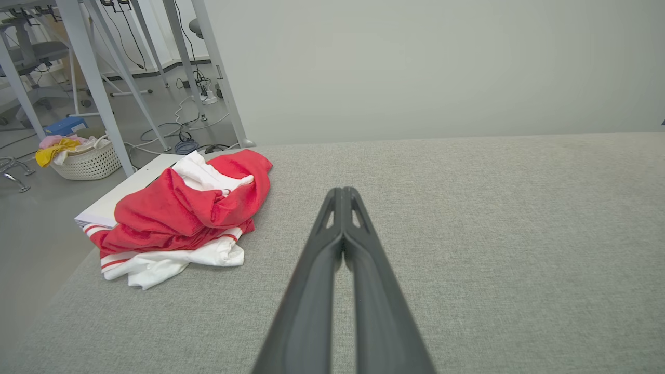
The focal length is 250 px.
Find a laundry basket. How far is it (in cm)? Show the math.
Pixel: (89, 165)
Opposite edges: (80, 153), (94, 179)
Span in pixels = sqrt((94 - 80)^2 + (179 - 153)^2) = 30 px
Real span: about 12.5 cm
Distance = focal length * real span / span in pixels = 250 * 12.5 / 30 = 104.2 cm
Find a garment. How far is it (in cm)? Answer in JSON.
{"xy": [176, 218], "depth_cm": 24.5}
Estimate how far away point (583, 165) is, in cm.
34.9
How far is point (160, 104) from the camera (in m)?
1.930
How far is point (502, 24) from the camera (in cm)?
51.4
